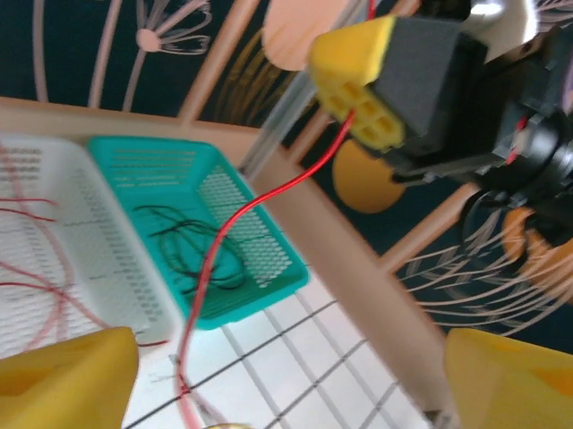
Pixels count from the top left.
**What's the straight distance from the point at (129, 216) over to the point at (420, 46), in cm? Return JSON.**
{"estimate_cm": 41.9}

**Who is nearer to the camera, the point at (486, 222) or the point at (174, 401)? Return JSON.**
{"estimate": "point at (174, 401)"}

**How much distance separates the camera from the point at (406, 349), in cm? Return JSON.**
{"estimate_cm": 77.0}

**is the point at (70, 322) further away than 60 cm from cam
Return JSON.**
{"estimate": false}

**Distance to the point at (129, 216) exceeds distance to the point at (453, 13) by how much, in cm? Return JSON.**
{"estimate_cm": 26.8}

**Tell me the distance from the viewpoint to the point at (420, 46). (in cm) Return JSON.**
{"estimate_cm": 15.9}

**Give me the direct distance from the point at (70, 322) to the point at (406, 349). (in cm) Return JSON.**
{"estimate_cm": 64.9}

